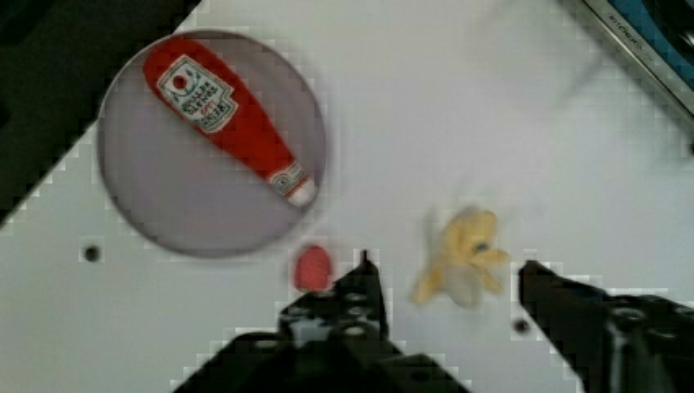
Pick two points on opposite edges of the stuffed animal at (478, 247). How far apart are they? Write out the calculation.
Real size ≈ 10.6 cm
Endpoints: (453, 298), (495, 215)
Apparent size = √((495 − 453)² + (298 − 215)²) = 93 px
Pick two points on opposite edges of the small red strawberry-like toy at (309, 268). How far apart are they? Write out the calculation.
Real size ≈ 4.0 cm
Endpoints: (295, 268), (331, 268)
Apparent size = 331 − 295 = 36 px
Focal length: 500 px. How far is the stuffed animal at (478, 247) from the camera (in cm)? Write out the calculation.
Distance from the camera = focal length × real size ÷ apparent size = 500 × 10.6 ÷ 93 = 57.0 cm
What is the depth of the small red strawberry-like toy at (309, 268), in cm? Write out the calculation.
Distance from the camera = focal length × real size ÷ apparent size = 500 × 4.0 ÷ 36 = 55.6 cm
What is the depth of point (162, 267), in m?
0.57
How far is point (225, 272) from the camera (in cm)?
56.7
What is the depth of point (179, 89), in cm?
52.1
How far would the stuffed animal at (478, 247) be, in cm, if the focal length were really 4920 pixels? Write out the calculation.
Distance from the camera = focal length × real size ÷ apparent size = 4920 × 10.6 ÷ 93 = 560.8 cm
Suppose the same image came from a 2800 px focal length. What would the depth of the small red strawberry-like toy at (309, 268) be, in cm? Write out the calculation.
Distance from the camera = focal length × real size ÷ apparent size = 2800 × 4.0 ÷ 36 = 311.1 cm
